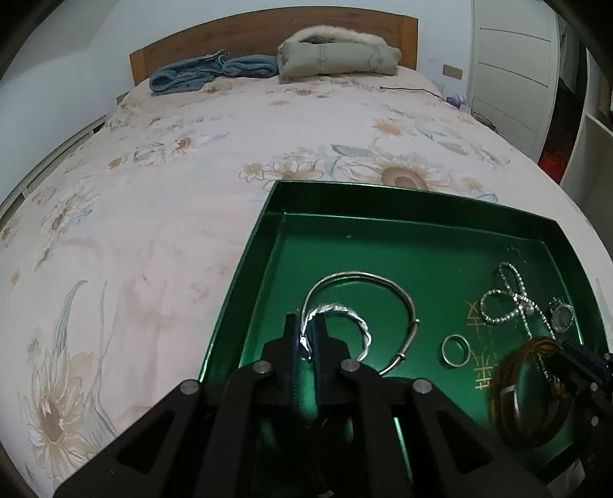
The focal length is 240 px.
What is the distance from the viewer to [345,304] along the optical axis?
0.137 metres

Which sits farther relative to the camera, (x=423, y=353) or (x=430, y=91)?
(x=430, y=91)

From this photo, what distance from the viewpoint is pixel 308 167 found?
238mm

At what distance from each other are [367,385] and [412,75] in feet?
4.139

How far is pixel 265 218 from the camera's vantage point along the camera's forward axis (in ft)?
0.507

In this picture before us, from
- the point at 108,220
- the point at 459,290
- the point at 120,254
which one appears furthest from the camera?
the point at 108,220

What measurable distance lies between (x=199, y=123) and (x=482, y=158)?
0.594 m

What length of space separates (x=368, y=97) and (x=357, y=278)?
2.173ft

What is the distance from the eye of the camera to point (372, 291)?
142 mm

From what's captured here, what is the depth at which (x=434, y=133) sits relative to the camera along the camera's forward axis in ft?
1.147

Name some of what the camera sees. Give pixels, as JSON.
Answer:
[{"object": "thin silver bangle", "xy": [383, 284]}, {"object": "twisted silver bracelet", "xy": [354, 316]}]

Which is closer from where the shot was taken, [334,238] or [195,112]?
[334,238]

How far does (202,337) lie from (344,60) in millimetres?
1031

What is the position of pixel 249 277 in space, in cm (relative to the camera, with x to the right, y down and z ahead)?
(-3.1, 1.1, 13.3)

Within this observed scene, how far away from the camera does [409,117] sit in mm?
418

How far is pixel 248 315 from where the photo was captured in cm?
12.9

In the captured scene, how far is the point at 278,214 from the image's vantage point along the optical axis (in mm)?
179

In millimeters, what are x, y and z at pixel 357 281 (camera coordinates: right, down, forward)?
(34, 15, 147)
